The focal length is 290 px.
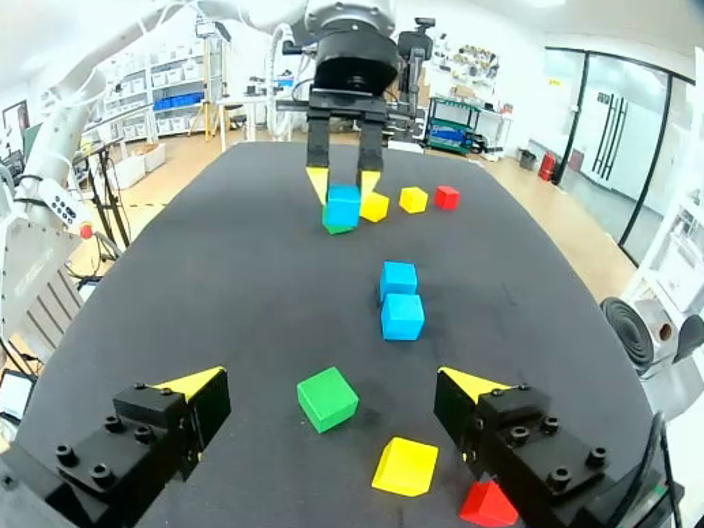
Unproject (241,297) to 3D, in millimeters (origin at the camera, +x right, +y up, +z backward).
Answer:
(-108, -32, -267)

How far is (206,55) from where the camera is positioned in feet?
9.51

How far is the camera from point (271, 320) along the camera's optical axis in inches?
9.81

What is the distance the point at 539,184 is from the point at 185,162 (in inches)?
180.07

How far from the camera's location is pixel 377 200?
1.300 ft

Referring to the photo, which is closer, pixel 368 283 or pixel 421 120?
pixel 368 283

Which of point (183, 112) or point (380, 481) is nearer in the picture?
point (380, 481)

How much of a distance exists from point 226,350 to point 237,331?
0.072 ft

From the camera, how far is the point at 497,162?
3827 mm

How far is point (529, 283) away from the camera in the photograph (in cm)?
33.1

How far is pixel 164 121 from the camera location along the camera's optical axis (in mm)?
3503

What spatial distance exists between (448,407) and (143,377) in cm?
22.9

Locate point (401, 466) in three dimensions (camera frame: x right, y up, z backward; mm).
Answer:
(29, -115, -133)

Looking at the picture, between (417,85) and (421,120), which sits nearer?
(417,85)

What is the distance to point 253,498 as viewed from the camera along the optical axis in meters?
0.13

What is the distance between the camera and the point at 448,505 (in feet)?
0.44

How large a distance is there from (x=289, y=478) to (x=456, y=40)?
201.24 inches

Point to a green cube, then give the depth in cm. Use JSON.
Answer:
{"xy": [327, 399], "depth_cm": 16.6}
